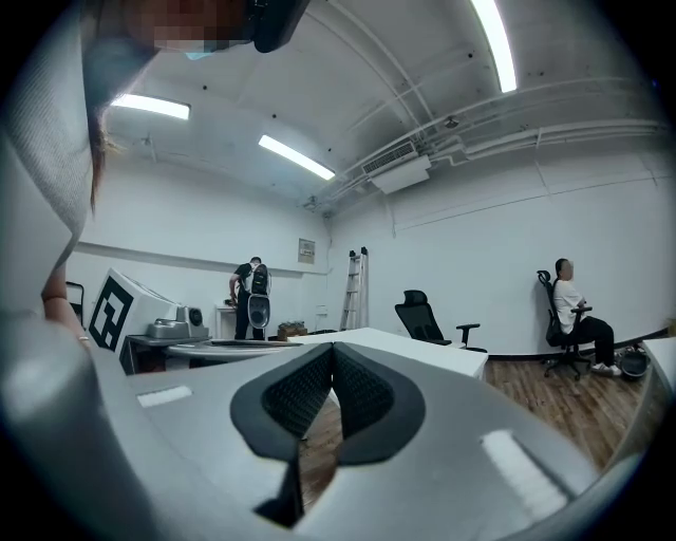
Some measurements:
The distance between the lens and the surface at x=205, y=194 is 2.20 m.
The distance between the lens and the surface at x=273, y=298 is 2.90 m.
The distance between the lens and the surface at x=362, y=259 is 2.98 m.
The distance between the lens and the surface at x=419, y=160 is 1.82 m.
The distance between the lens and the surface at x=443, y=234 is 2.11 m.
